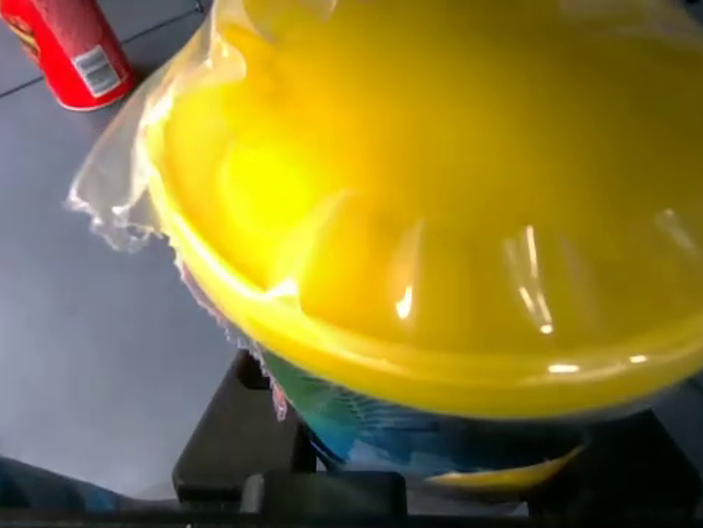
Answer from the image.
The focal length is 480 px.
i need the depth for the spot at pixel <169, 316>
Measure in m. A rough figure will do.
I'd say 0.28 m.
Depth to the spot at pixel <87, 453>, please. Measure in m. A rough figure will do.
About 0.24 m from the camera.
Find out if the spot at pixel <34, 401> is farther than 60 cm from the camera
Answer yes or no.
No
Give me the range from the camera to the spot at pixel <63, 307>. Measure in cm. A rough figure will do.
29 cm or so.
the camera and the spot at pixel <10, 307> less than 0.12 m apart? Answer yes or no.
No
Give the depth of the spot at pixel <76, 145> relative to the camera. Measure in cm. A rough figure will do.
Looks like 37 cm.
